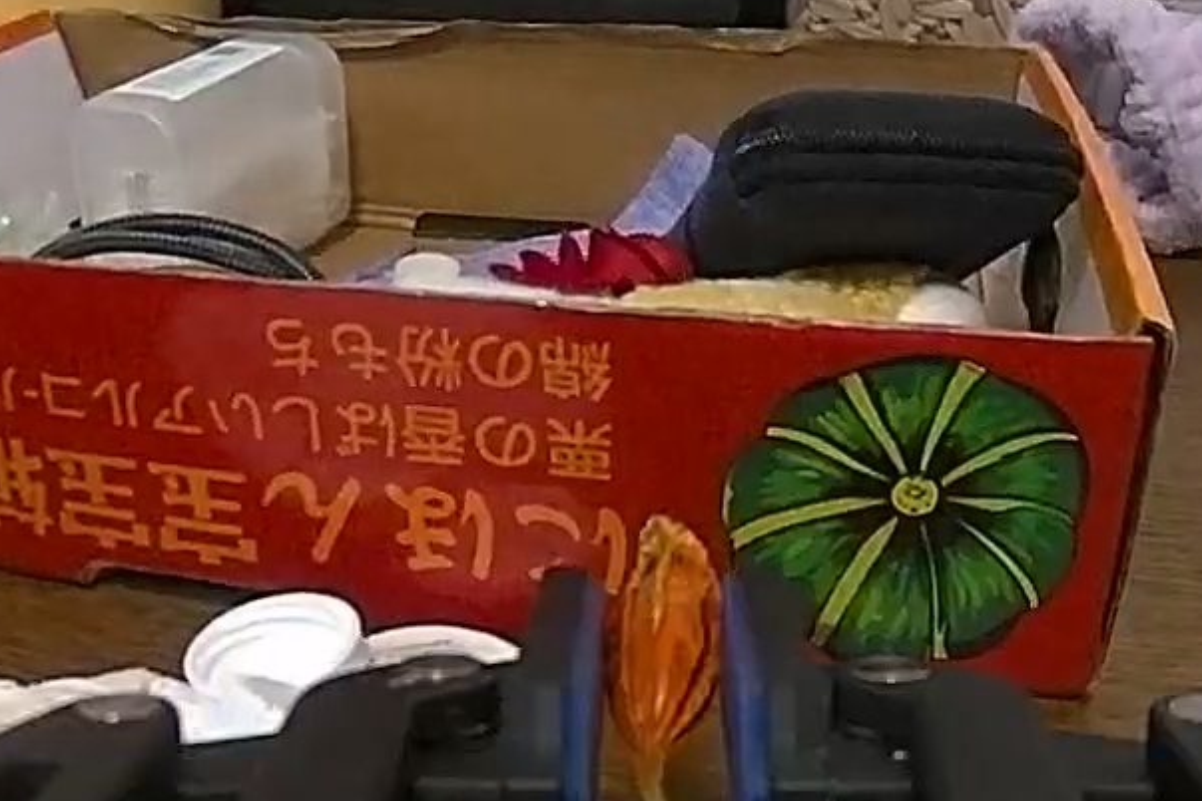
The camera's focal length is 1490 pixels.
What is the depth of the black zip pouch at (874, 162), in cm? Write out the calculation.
Real size ≈ 3.4 cm
Endpoints: (873, 265), (875, 90)
Size in pixels = sqrt((875 - 873)^2 + (265 - 90)^2) = 175 px
Depth = focal length * real size / size in pixels = 1490 * 3.4 / 175 = 28.9 cm
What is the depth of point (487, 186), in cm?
46.9
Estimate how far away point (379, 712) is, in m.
0.091
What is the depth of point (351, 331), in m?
0.239
